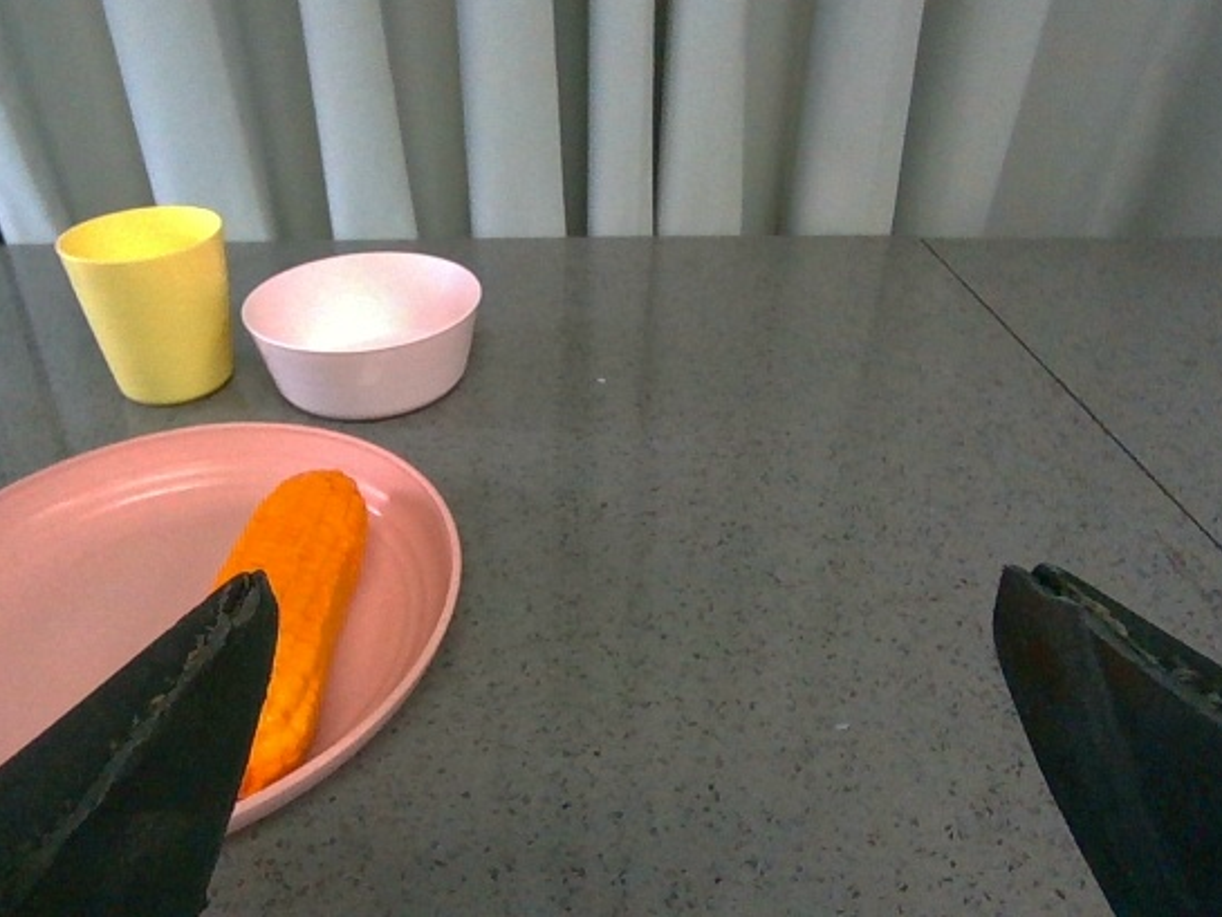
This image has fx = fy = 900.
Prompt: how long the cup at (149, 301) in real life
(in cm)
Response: 10.2 cm.

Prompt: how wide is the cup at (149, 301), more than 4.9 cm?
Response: Yep.

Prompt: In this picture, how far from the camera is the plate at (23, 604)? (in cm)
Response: 32.2 cm.

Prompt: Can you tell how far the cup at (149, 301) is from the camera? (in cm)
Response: 41.5 cm.

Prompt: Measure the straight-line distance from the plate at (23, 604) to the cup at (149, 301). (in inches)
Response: 6.0 in.

